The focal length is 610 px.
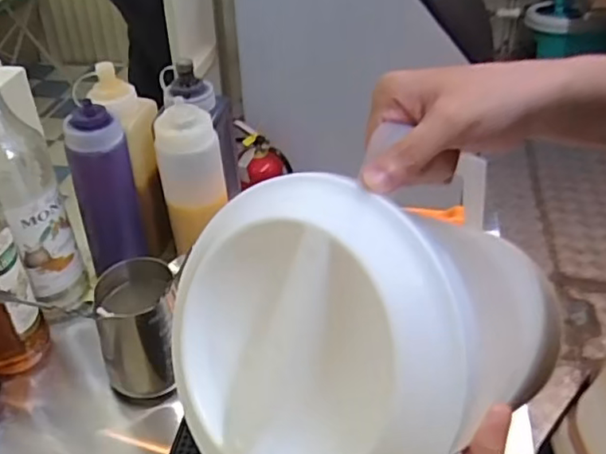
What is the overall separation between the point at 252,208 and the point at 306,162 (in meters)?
1.521

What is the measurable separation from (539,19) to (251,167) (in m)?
1.458

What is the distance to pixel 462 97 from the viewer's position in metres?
0.290

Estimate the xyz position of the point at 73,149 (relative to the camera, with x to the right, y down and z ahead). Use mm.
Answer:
(-229, -77, 584)

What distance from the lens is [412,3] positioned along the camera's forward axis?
4.530ft

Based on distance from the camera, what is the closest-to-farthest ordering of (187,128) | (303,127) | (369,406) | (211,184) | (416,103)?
(369,406)
(416,103)
(187,128)
(211,184)
(303,127)

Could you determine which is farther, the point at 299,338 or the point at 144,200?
the point at 144,200

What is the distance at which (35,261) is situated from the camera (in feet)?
2.068

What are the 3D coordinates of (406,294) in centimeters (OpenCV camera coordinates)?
(4.2, 2.7, 25.7)

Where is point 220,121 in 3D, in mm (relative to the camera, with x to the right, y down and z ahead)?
(-93, -118, 668)

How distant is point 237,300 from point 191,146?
0.312 m

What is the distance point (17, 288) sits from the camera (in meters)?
0.580

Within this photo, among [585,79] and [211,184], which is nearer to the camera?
[585,79]

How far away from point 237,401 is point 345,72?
1.372 m

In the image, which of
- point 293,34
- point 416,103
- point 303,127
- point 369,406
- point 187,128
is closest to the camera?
point 369,406

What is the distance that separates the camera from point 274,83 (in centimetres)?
157.7

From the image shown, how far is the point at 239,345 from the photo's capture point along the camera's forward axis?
300mm

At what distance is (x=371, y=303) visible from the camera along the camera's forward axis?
261 millimetres

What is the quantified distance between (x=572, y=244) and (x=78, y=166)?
67.31 inches

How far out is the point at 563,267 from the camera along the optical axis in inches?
73.94

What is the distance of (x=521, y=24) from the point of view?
252.0cm

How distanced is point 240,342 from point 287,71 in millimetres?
1346

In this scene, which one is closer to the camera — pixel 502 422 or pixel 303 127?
pixel 502 422
